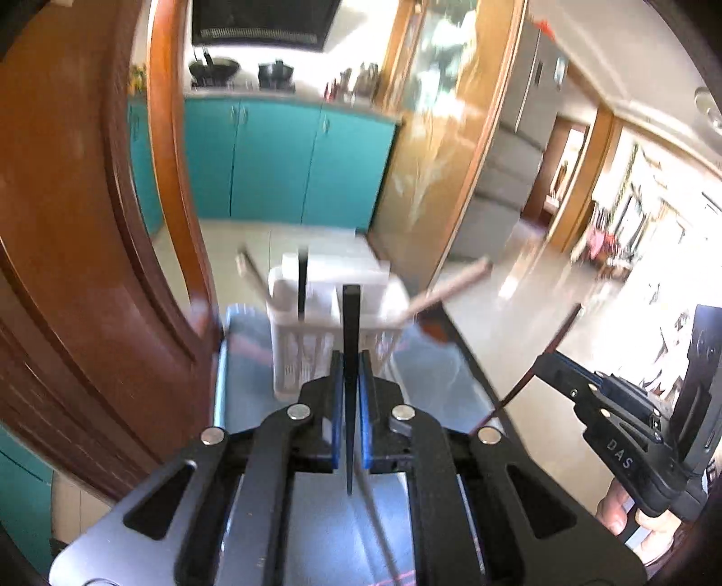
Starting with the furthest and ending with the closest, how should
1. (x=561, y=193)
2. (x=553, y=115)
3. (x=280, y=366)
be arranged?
(x=561, y=193) > (x=553, y=115) > (x=280, y=366)

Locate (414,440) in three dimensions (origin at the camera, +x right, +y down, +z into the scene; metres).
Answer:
(0.017, 0.039, 0.063)

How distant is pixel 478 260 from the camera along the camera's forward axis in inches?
75.14

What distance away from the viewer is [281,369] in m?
0.29

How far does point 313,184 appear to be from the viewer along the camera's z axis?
57.99 inches

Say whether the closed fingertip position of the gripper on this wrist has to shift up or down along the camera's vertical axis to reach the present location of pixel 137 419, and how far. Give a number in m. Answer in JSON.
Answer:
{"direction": "down", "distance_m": 0.056}

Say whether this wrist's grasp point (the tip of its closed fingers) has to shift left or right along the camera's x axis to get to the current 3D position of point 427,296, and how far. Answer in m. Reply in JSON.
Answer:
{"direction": "right", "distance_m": 0.070}

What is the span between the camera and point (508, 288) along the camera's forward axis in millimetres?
1819

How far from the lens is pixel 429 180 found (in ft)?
3.64

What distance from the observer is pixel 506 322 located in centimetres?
145.2

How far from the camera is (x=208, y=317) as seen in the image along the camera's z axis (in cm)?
30.8

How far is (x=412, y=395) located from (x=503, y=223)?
1.82m

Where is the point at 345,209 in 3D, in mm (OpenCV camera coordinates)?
(-21, -495, 1619)

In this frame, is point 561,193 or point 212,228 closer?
point 212,228

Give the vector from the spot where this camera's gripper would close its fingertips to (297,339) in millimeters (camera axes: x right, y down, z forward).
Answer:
(-49, 11, 125)

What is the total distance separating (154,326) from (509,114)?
189.0 cm

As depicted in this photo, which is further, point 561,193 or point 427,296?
point 561,193

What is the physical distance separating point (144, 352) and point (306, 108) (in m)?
1.42

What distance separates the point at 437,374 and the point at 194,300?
0.36m

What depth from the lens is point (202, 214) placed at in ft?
4.61

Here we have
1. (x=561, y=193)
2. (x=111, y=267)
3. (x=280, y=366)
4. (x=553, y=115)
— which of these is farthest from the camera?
(x=561, y=193)

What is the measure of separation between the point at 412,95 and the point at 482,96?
25.10 inches

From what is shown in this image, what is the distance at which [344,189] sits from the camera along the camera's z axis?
153.0 cm

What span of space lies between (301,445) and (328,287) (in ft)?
0.82

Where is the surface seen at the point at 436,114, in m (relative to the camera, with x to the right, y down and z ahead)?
(0.396, -0.810, 1.032)

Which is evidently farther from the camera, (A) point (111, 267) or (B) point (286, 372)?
(B) point (286, 372)

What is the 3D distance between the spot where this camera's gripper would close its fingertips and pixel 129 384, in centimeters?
15.8
